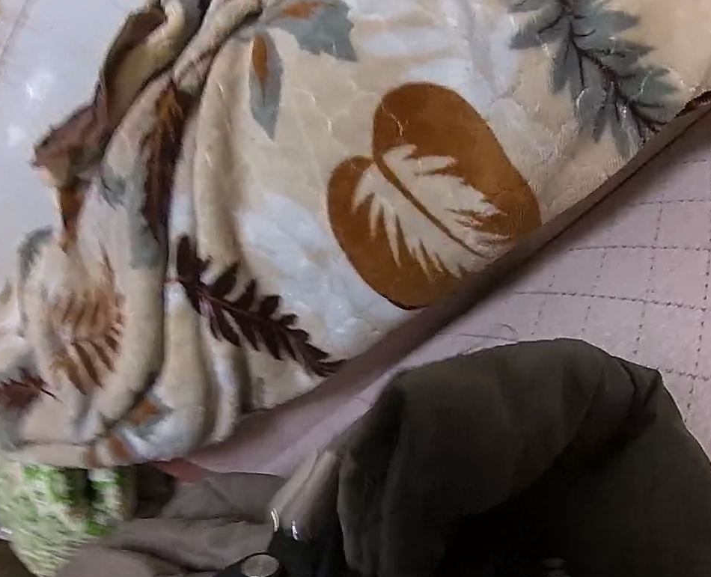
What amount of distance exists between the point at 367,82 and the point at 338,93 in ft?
0.06

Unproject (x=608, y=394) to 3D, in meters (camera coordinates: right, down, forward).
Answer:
(0.050, 0.020, 0.080)

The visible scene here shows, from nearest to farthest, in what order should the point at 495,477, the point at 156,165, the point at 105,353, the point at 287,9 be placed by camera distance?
1. the point at 495,477
2. the point at 287,9
3. the point at 156,165
4. the point at 105,353

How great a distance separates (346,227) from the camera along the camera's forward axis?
255mm

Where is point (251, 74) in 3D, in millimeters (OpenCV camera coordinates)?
(-67, -137, 265)

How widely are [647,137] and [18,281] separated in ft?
2.15

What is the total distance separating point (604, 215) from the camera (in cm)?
25.4

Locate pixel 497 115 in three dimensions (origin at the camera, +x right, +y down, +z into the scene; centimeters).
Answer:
(6.2, -8.1, 19.3)

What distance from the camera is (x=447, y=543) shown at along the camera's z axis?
0.239 feet

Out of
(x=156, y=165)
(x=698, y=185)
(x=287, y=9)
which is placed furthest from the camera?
(x=156, y=165)

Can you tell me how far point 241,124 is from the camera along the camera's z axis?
270 mm

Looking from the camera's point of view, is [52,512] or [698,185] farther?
[52,512]

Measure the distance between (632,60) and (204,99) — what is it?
250 mm

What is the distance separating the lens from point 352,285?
0.27 meters

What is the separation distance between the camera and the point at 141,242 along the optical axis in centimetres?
29.9

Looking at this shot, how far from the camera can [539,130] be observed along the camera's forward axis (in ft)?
0.60

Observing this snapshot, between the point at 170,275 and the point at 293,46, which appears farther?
the point at 170,275

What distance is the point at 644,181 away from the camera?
240 millimetres

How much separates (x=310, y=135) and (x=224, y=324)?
139 millimetres

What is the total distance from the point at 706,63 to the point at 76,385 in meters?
0.49

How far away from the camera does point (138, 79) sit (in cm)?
31.4

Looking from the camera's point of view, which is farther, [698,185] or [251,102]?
[251,102]

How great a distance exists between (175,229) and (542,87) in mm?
242
